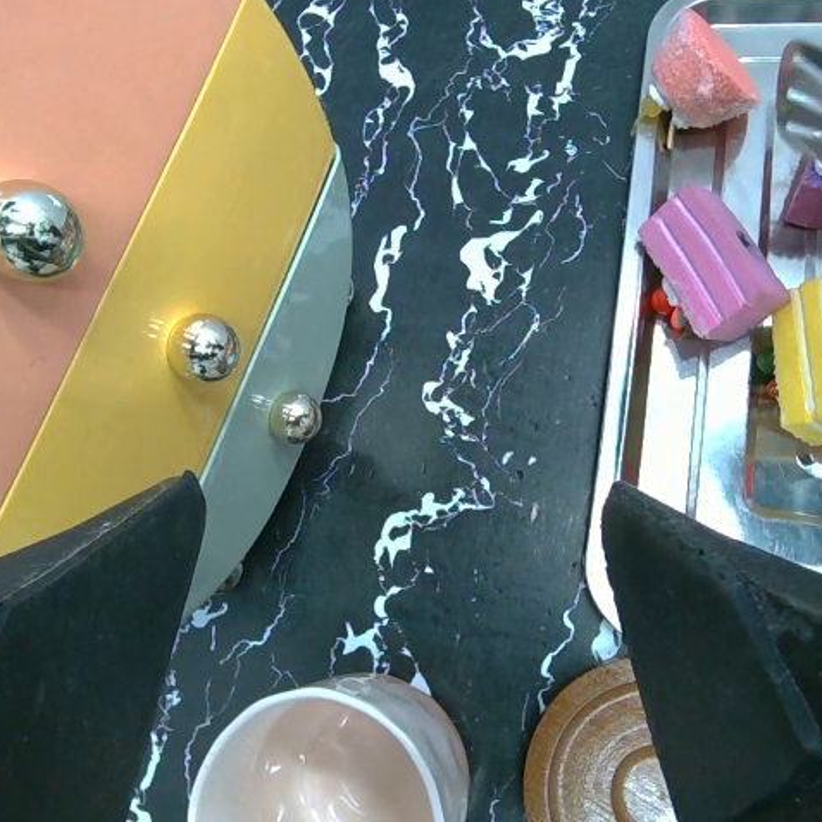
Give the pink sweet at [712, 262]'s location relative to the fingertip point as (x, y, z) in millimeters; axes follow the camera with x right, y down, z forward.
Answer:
(134, -84, 140)
